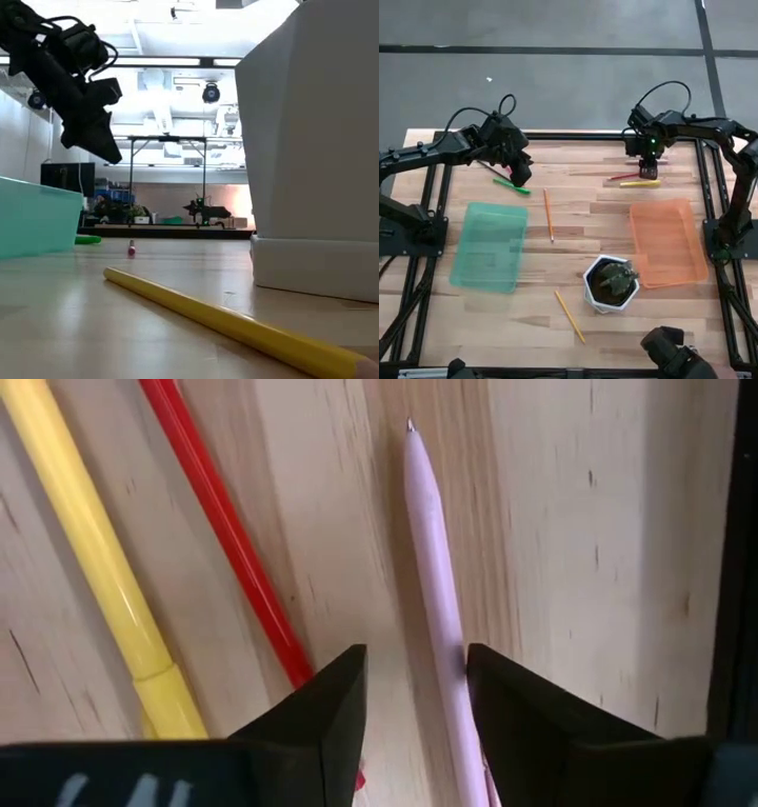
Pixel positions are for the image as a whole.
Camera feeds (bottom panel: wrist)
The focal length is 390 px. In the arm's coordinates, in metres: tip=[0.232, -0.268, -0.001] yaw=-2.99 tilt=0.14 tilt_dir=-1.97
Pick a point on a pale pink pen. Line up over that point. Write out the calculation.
Pale pink pen: at (436, 582)
Spot straight below the gripper: (419, 648)
Error right in the image ≈ 0.003 m
Error up in the image ≈ 0.023 m
Image right, in the arm's axes = (cos(yaw), sin(yaw)) = (cos(-2.99), sin(-2.99)) = (-0.989, -0.151)
Image up, in the arm's axes = (-sin(yaw), cos(yaw)) = (0.151, -0.989)
Move = error right × image right + error up × image up = 0.003 × (-0.989, -0.151) + 0.023 × (0.151, -0.989) = (0.001, -0.023) m
Goal = tip + move = (0.232, -0.268) + (0.001, -0.023) = (0.233, -0.291) m
Distance to move = √(0.001² + (-0.023)²) = 0.023 m
Lined up already (within 0.02 m)? 0.023 ≥ 0.02, so no
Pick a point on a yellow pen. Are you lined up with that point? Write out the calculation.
Yellow pen: at (93, 557)
Spot straight below the gripper: (419, 648)
Error right in the image ≈ -0.083 m
Error up in the image ≈ 0.030 m
Image right, in the arm's axes = (cos(yaw), sin(yaw)) = (cos(-2.99), sin(-2.99)) = (-0.989, -0.151)
Image up, in the arm's axes = (-sin(yaw), cos(yaw)) = (0.151, -0.989)
Move = error right × image right + error up × image up = -0.083 × (-0.989, -0.151) + 0.030 × (0.151, -0.989) = (0.087, -0.017) m
Goal = tip + move = (0.232, -0.268) + (0.087, -0.017) = (0.319, -0.285) m
Distance to move = √(0.087² + (-0.017)²) = 0.089 m
Lined up (within 0.02 m)? 0.089 ≥ 0.02, so no
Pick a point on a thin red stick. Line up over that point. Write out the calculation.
Thin red stick: at (232, 532)
Spot straight below the gripper: (419, 648)
Error right in the image ≈ -0.050 m
Error up in the image ≈ 0.036 m
Image right, in the arm's axes = (cos(yaw), sin(yaw)) = (cos(-2.99), sin(-2.99)) = (-0.989, -0.151)
Image up, in the arm's axes = (-sin(yaw), cos(yaw)) = (0.151, -0.989)
Move = error right × image right + error up × image up = -0.050 × (-0.989, -0.151) + 0.036 × (0.151, -0.989) = (0.055, -0.028) m
Goal = tip + move = (0.232, -0.268) + (0.055, -0.028) = (0.287, -0.296) m
Distance to move = √(0.055² + (-0.028)²) = 0.062 m
Lined up already (within 0.02 m)? 0.062 ≥ 0.02, so no
